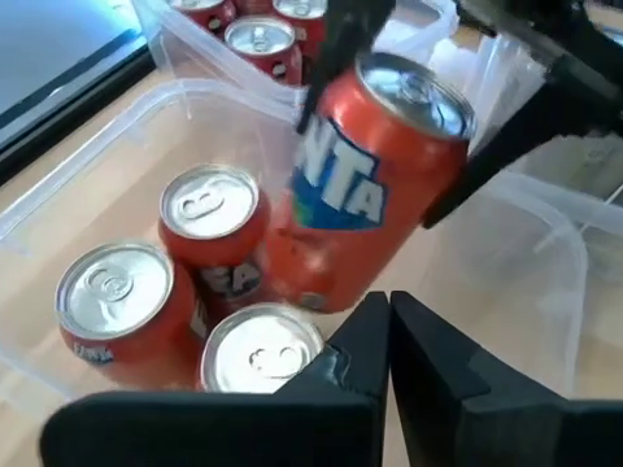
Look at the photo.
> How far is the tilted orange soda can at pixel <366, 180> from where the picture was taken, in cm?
Estimated at 15.6 centimeters.
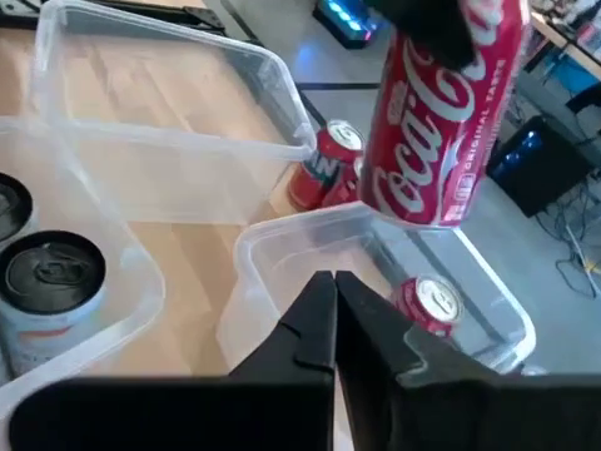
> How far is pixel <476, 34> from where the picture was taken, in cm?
Estimated at 18.2 centimeters.
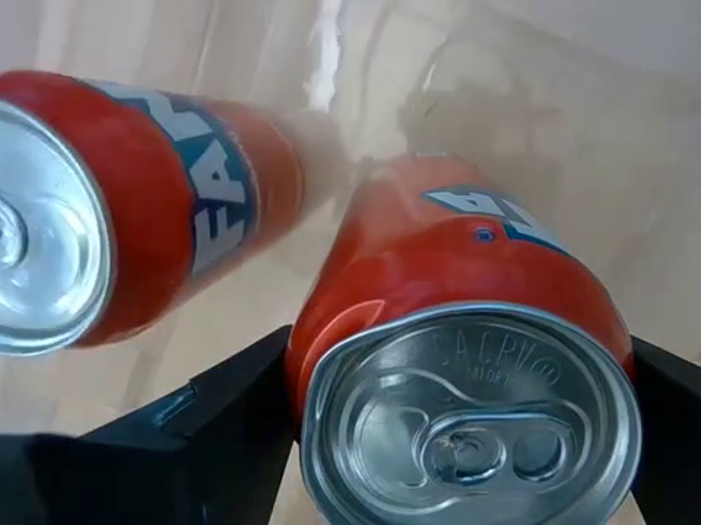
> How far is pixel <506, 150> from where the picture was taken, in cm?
Estimated at 20.5 centimeters.
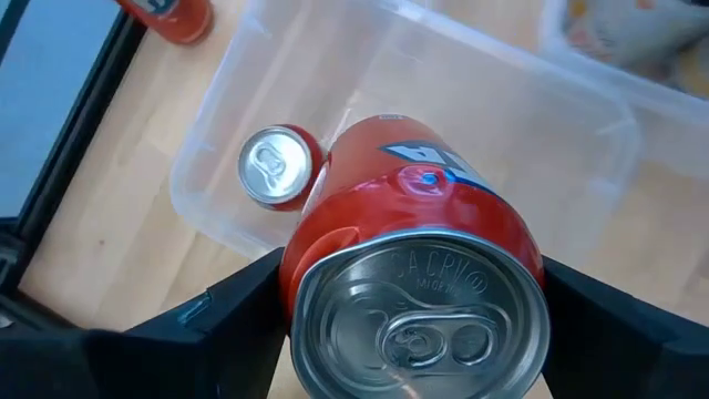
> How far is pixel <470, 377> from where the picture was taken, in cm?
Estimated at 8.3 centimeters.
